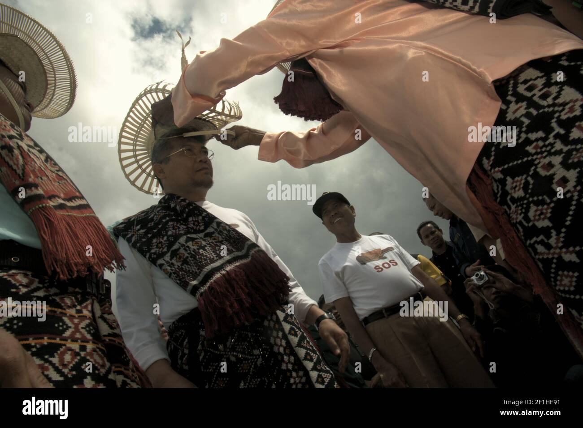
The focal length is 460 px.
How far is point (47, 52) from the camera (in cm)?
167.2
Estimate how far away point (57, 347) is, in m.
1.006
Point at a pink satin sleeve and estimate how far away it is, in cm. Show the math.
Pixel: (314, 141)
Opposite edges: (259, 154), (365, 131)
Span in the image = sqrt((365 - 259)^2 + (154 - 131)^2) = 108 px
Physical span: about 38.4 cm
Depth = focal length * physical span / span in the image = 460 * 38.4 / 108 = 163.6 cm
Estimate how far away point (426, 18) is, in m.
1.175
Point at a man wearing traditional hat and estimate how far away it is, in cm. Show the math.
Pixel: (206, 270)
Opposite edges: (132, 107), (262, 387)
Span in the image = sqrt((262 - 132)^2 + (387 - 107)^2) = 309 px
Physical span: about 102.0 cm
Depth = focal length * physical span / span in the image = 460 * 102.0 / 309 = 151.8 cm
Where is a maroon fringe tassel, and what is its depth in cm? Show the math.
Pixel: (243, 293)
Opposite edges: (202, 319), (281, 271)
Span in the image = sqrt((281 - 202)^2 + (319 - 271)^2) = 92 px
Physical span: about 29.0 cm
Depth = focal length * physical span / span in the image = 460 * 29.0 / 92 = 145.0 cm
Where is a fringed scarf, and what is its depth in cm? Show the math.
Pixel: (208, 262)
Opposite edges: (138, 213), (276, 309)
Span in the image = sqrt((276 - 138)^2 + (309 - 213)^2) = 168 px
Physical span: about 56.1 cm
Depth = focal length * physical span / span in the image = 460 * 56.1 / 168 = 153.6 cm
